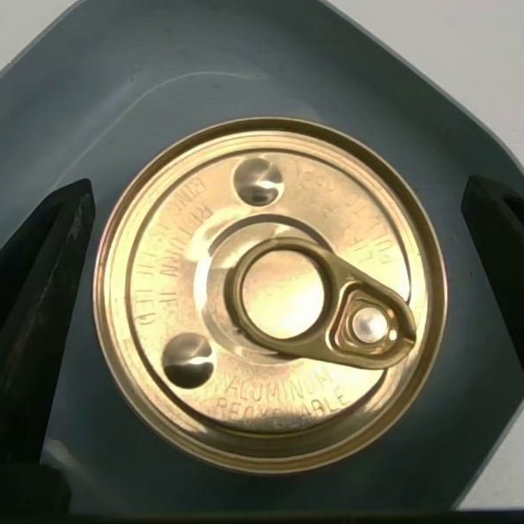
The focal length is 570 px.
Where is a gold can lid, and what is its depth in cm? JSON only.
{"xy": [271, 285], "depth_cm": 11.1}
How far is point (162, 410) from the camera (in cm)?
10.6
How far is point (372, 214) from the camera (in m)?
0.12
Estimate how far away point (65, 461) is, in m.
0.14
